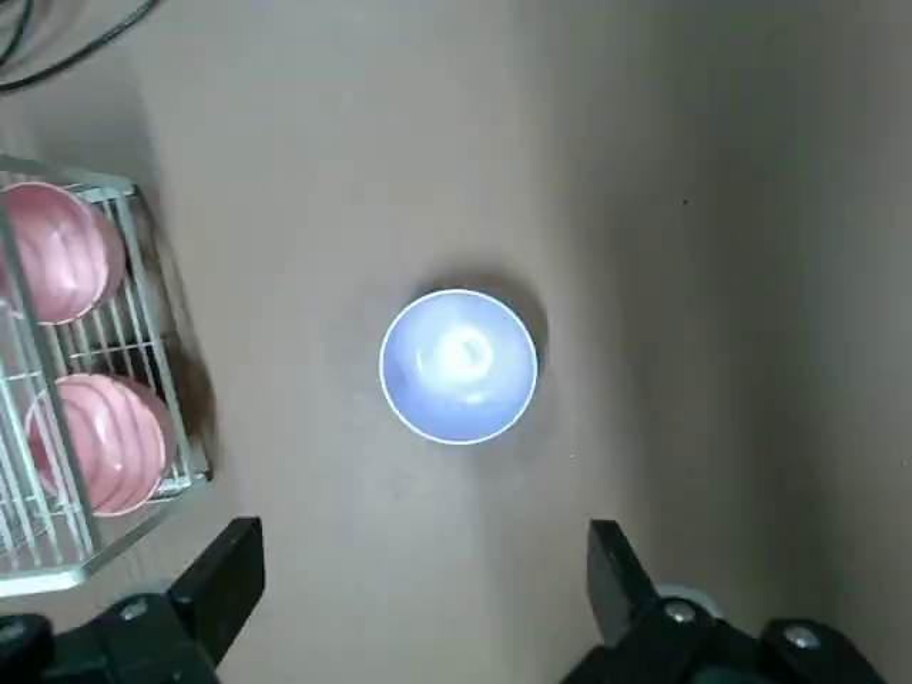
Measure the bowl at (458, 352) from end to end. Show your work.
Real size: about 13.6 cm
Edges: (379, 366), (536, 366)
Apparent size = 536 - 379 = 157 px
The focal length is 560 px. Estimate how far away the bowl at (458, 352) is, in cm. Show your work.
Distance = focal length * real size / apparent size = 560 * 13.6 / 157 = 48.5 cm
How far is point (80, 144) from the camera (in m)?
0.53
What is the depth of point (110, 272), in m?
0.48
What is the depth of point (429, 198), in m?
0.50
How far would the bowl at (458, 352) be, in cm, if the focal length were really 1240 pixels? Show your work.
Distance = focal length * real size / apparent size = 1240 * 13.6 / 157 = 107.4 cm
